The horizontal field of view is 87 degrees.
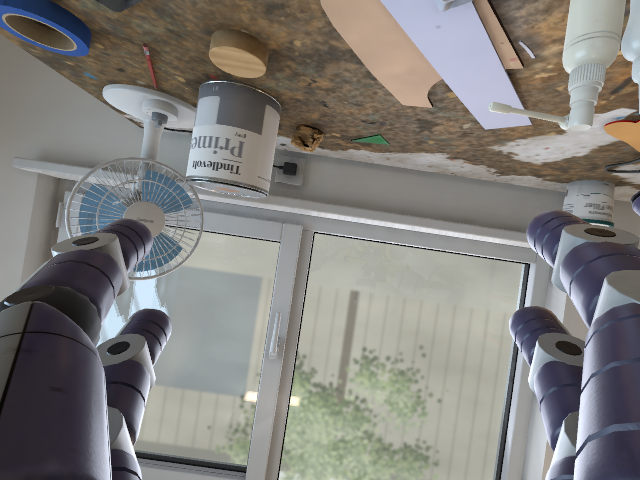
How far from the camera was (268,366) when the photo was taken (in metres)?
1.087

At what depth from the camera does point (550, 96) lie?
1.624ft

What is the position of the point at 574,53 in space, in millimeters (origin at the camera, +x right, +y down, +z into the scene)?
(205, -150, 273)

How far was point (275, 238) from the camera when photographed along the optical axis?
1.093m

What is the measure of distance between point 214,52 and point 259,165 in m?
0.204

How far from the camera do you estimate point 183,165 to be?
1029 mm

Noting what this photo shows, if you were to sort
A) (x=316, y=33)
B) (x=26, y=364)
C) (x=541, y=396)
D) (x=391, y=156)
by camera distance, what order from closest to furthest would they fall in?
(x=26, y=364) → (x=541, y=396) → (x=316, y=33) → (x=391, y=156)

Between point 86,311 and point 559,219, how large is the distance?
0.204m

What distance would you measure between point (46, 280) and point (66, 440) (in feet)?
0.251

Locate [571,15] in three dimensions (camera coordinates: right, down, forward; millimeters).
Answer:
(208, -186, 281)

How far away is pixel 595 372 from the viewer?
0.078 metres

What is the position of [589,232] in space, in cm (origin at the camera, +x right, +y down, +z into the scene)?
(11.3, -0.3, 14.3)

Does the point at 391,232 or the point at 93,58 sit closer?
the point at 93,58

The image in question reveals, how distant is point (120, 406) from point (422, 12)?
417mm

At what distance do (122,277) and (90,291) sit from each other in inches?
1.62

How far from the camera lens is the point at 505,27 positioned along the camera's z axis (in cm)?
36.9

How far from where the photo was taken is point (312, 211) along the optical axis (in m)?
0.979

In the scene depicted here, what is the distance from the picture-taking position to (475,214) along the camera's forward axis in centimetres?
104.0

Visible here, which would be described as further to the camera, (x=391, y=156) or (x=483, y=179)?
(x=483, y=179)

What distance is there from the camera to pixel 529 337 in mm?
182

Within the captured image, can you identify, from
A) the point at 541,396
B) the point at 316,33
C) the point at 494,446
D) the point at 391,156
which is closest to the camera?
the point at 541,396

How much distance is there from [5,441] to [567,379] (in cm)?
18.3

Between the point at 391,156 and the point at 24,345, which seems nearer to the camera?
the point at 24,345
